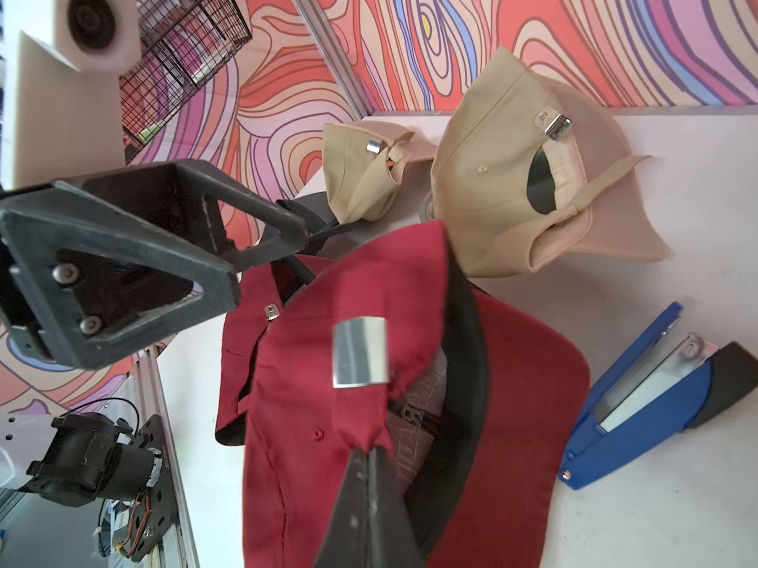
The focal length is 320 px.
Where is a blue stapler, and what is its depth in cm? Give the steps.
Position in the image: (636, 408)
Opposite edges: (571, 487), (715, 344)
Size in pixels = sqrt((715 - 571)**2 + (487 - 344)**2) = 203 px
Physical size ~ 14.2 cm
Depth = focal length * physical size / size in pixels = 320 * 14.2 / 203 = 22.4 cm
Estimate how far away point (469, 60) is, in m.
0.535
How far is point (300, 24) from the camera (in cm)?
67.8
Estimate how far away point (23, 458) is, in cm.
35.5
